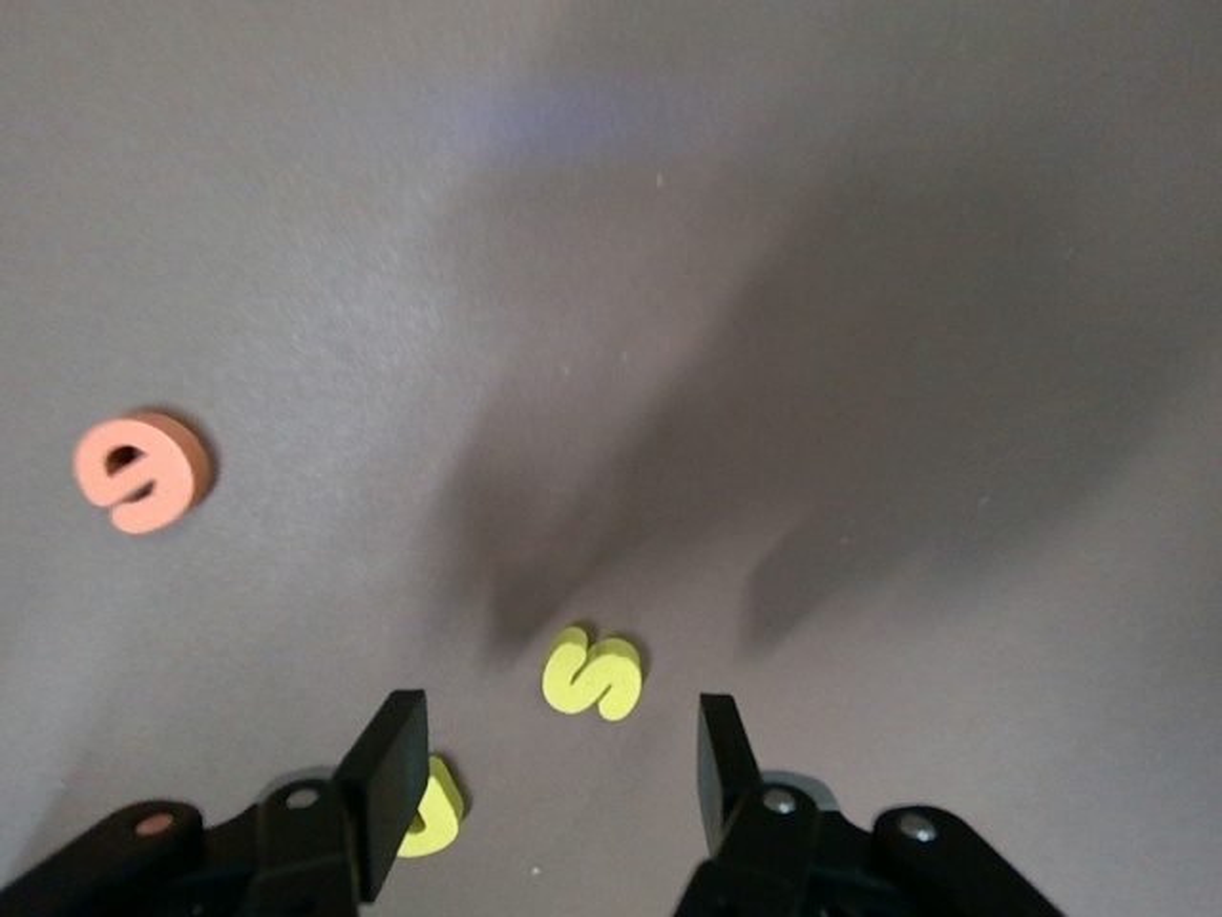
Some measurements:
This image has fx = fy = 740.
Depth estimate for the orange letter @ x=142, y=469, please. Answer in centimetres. roughly 16.4 centimetres
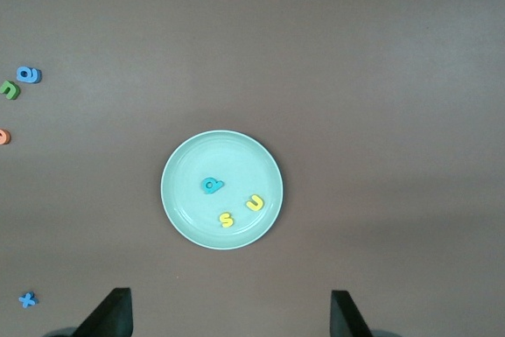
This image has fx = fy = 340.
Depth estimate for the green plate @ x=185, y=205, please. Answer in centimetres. roughly 57.4 centimetres
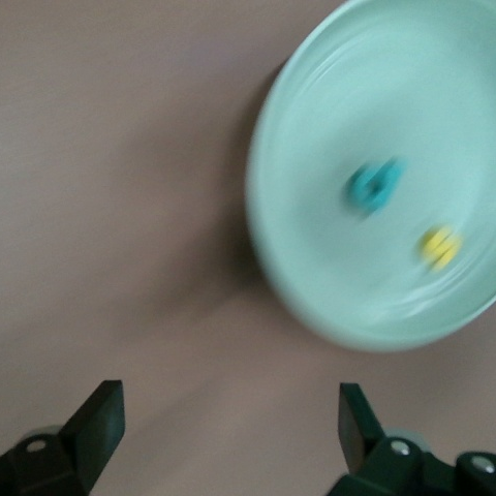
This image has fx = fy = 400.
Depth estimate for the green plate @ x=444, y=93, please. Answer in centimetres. roughly 23.1 centimetres
